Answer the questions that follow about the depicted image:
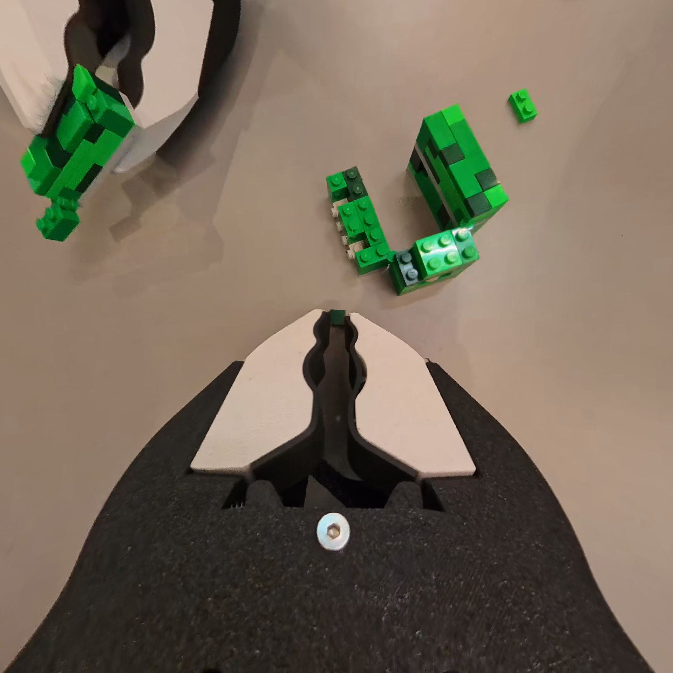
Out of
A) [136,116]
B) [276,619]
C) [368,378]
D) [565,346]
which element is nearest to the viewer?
[276,619]

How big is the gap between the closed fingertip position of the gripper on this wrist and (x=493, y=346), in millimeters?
81

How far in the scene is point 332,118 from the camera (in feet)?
0.51

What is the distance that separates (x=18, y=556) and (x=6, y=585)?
0.049ft

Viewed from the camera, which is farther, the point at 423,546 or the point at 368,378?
the point at 368,378

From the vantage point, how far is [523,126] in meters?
0.15

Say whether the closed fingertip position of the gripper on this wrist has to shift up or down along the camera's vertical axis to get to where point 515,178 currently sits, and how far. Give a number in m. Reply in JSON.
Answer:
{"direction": "up", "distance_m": 0.074}

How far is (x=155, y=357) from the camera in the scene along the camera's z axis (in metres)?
0.15

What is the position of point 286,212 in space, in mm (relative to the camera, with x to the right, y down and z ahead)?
(-27, -67, 153)

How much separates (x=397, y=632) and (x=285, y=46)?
0.792ft

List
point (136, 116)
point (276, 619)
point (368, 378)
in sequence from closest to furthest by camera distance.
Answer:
point (276, 619), point (368, 378), point (136, 116)

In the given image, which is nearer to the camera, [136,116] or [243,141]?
[136,116]

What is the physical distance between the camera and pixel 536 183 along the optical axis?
149 millimetres

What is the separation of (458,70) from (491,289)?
12.4 centimetres

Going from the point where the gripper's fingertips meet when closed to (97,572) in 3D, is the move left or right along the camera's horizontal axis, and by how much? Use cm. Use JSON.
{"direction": "left", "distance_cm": 4.0}

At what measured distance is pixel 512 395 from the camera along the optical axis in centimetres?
14.1

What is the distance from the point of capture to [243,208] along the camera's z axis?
154 mm

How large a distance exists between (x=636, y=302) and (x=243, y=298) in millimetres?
201

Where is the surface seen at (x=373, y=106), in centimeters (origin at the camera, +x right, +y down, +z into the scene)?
(2.0, -12.7, 15.6)

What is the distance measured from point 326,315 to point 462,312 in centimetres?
7.3

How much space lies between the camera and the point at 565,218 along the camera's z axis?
0.15 metres

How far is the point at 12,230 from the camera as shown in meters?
0.16

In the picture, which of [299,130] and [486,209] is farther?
[299,130]

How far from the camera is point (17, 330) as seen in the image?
15.1cm

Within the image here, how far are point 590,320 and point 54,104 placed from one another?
0.24m

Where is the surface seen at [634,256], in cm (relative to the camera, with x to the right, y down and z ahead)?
(15.3, -4.1, 14.5)

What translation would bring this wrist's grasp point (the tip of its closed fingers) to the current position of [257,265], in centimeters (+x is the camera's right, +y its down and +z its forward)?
(-4.2, -2.8, 0.8)
